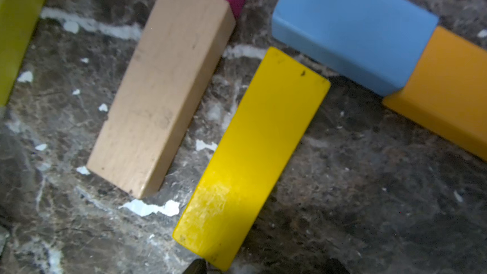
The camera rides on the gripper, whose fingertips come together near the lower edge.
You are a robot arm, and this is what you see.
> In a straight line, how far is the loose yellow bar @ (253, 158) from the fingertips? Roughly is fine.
approx 2 in
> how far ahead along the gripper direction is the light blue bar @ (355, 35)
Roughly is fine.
Looks like 1 in.
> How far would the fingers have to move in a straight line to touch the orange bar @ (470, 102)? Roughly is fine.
approx 4 in
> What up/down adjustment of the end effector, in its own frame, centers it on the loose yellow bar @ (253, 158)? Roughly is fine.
It's 2 in up.
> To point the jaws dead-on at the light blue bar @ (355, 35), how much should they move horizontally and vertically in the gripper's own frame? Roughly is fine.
It's 1 in right and 4 in up in the gripper's frame.
